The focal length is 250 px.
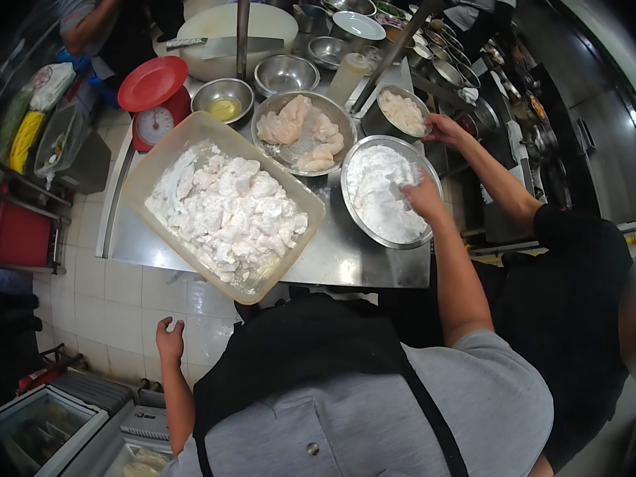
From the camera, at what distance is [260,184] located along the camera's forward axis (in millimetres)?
468

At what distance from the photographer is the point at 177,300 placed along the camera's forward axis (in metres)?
1.161

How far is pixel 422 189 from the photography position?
0.418 m

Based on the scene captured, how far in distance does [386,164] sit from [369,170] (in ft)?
0.164

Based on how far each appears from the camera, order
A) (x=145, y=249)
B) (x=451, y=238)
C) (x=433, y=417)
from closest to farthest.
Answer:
(x=433, y=417)
(x=451, y=238)
(x=145, y=249)

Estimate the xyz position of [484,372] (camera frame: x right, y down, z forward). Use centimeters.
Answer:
(15.4, 12.2, 16.1)

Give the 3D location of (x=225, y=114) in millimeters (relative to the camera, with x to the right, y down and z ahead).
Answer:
(-234, -313, 529)

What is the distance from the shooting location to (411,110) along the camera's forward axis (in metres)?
0.570

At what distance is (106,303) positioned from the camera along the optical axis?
106.3 centimetres

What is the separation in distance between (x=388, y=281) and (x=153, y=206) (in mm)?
579

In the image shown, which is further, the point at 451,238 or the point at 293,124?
the point at 293,124

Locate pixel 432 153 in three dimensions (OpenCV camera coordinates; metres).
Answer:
(0.740, -0.563, 1.405)

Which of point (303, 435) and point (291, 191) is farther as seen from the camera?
point (291, 191)

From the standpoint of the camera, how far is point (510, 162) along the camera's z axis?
105.5 cm

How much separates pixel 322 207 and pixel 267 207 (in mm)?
107

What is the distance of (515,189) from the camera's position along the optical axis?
1.402ft

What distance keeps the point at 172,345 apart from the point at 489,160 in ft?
2.802

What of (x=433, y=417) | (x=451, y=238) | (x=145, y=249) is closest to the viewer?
(x=433, y=417)

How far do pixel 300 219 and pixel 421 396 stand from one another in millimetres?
420

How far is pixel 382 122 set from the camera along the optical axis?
1.832ft

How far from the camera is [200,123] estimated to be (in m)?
0.445

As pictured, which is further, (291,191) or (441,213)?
(291,191)

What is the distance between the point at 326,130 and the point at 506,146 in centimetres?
128.4
